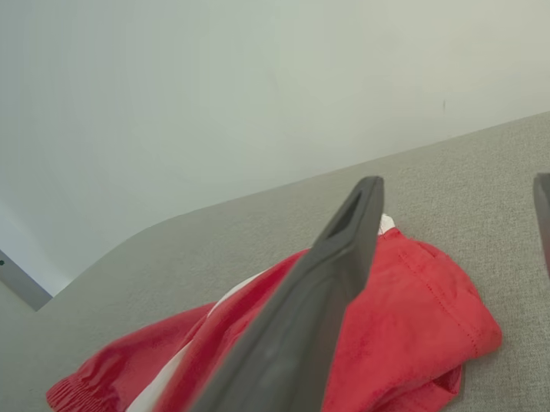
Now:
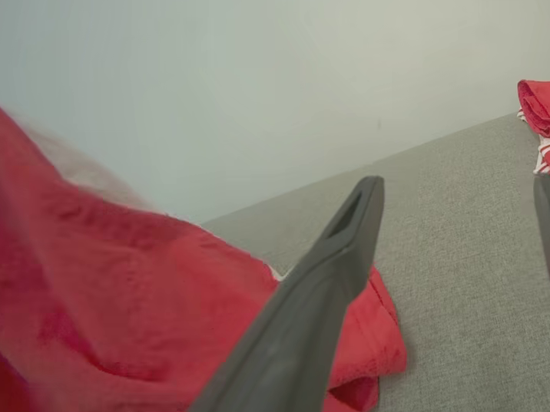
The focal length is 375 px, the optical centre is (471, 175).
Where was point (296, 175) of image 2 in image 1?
[362, 149]
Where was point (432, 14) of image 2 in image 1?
out of view
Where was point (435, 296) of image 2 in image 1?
[520, 277]
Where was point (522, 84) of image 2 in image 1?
out of view
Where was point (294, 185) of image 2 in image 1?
[360, 159]
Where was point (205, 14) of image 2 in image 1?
out of view
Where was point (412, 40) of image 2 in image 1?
[487, 21]
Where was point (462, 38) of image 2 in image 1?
[539, 22]
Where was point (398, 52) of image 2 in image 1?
[472, 33]
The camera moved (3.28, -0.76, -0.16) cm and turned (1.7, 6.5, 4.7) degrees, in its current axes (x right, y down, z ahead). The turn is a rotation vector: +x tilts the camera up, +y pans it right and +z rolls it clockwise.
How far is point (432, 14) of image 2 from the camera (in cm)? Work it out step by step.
Match in image 1: out of view, so can't triangulate
Depth by eye ≈ 56.4 cm
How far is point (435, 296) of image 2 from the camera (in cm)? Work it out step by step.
Match in image 1: (520, 277)
Lens distortion: small
With the camera's turn undone = (520, 277) rotated by (-1.7, -6.5, -4.7) degrees = (486, 285)
Shift in x = 486 - 435 = 51 px
Pixels from centre = 486 - 471 = 15 px
Depth = (focal length × move right - pixels from centre × move ahead) / shift = (375 × 3.28 - 15 × (-0.16)) / 51 = (1230 - (-2.4)) / 51 = 1232.4 / 51 = 24.2 cm
